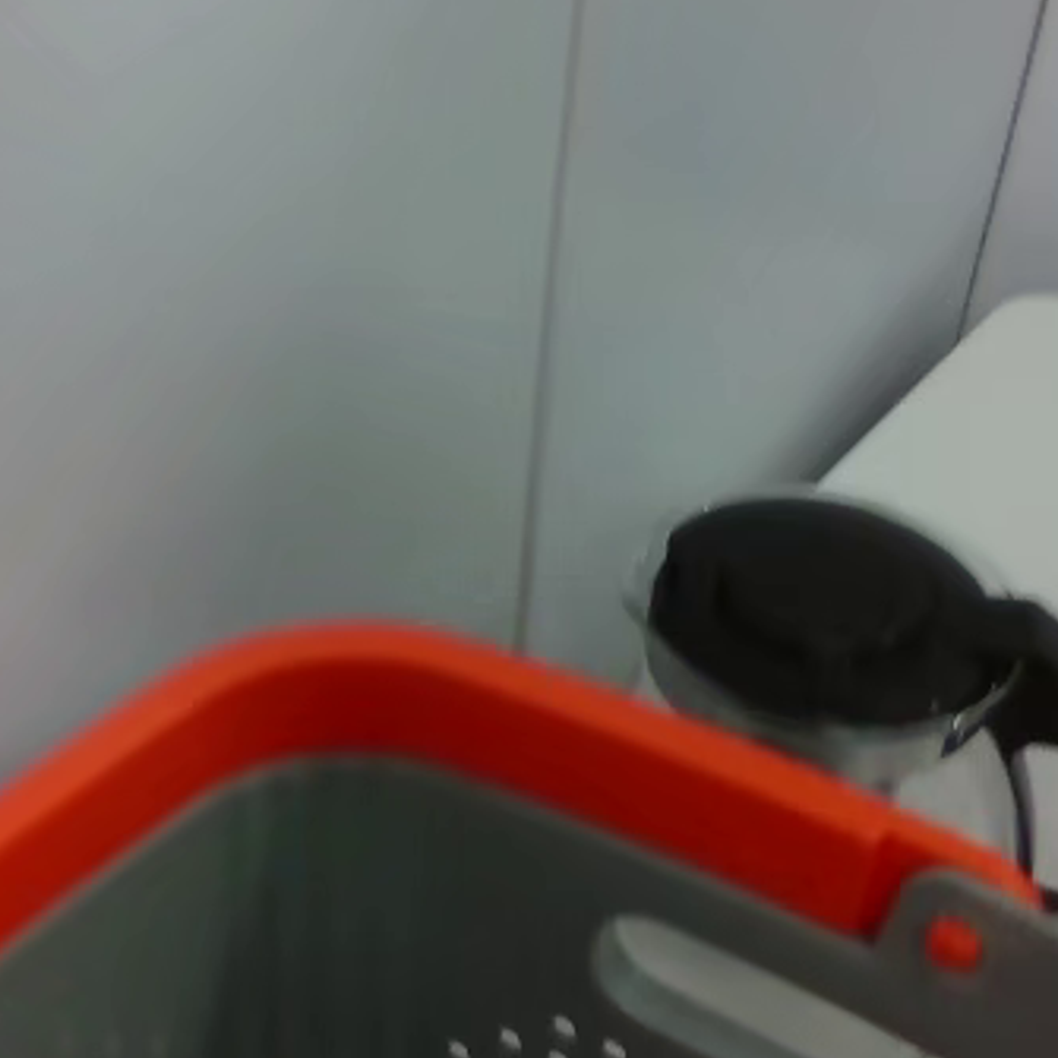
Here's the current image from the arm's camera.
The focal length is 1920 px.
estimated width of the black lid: 7 cm
